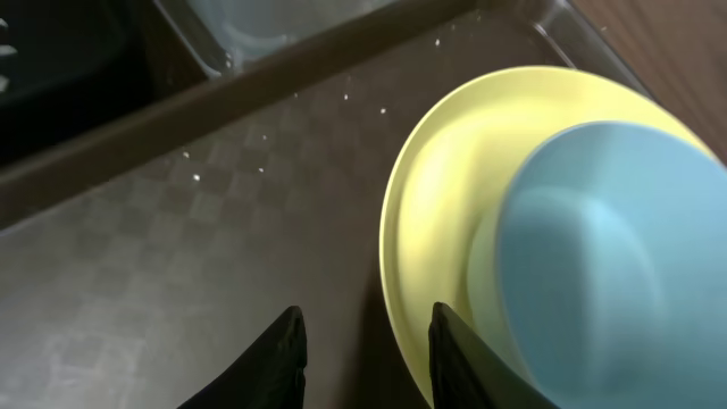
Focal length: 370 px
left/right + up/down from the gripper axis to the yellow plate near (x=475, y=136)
0.054 m right; 0.027 m up

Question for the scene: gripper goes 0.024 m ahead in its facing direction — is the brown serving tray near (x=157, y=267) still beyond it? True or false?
True

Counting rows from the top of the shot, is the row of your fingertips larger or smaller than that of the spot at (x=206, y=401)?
Smaller

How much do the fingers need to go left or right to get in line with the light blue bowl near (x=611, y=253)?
0.114 m right

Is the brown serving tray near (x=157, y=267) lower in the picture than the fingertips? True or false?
False

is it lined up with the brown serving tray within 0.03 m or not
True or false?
False

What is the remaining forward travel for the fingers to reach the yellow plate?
0.101 m

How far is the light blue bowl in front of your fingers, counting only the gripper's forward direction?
0.070 m

